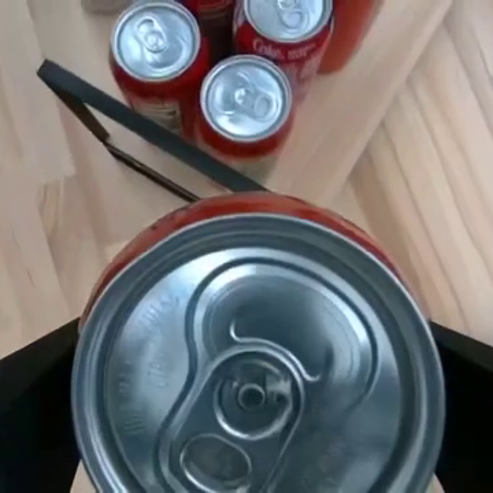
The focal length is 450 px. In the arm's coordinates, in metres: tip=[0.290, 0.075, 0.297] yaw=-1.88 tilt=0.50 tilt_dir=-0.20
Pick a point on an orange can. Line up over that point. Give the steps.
Orange can: pixel (256, 363)
Spot straight below the gripper: (253, 325)
Gap right in the picture ~ -0.001 m
Gap up in the picture ~ -0.006 m
Picture right, in the arm's axes = (cos(yaw), sin(yaw)) = (cos(-1.88), sin(-1.88)) = (-0.304, -0.953)
Picture up, in the arm's axes = (-sin(yaw), cos(yaw)) = (0.953, -0.304)
Move = gap right * picture right + gap up * picture up = -0.001 * (-0.304, -0.953) + (-0.006) * (0.953, -0.304) = (-0.005, 0.003) m
Target = tip + move = (0.290, 0.075) + (-0.005, 0.003) = (0.285, 0.078) m
Length of the move = sqrt((-0.005)**2 + 0.003**2) = 0.006 m
Lined up before moving (within 0.02 m)? 0.006 < 0.02, so yes
